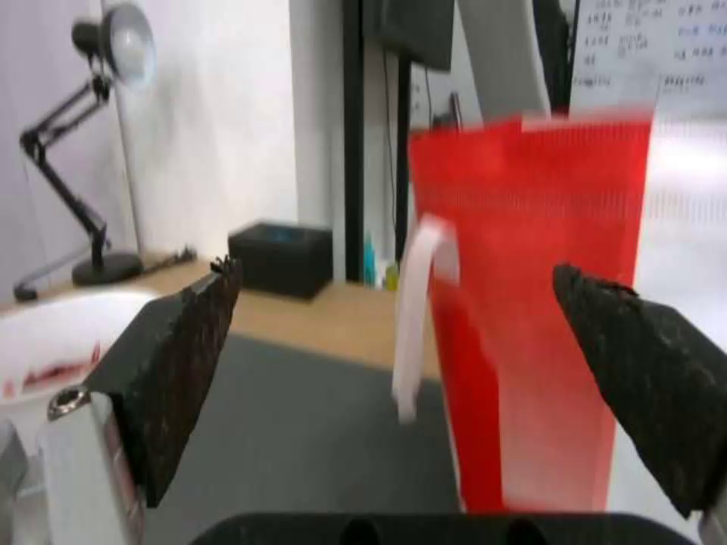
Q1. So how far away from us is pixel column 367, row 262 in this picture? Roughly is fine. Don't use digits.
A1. forty-five inches

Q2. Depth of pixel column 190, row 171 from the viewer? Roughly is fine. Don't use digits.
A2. thirty-eight inches

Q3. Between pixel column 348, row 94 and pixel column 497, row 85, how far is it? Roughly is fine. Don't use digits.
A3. forty-two inches

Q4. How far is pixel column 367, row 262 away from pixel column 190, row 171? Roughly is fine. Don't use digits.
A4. twenty-one inches

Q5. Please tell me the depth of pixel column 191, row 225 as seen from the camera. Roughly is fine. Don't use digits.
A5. forty inches

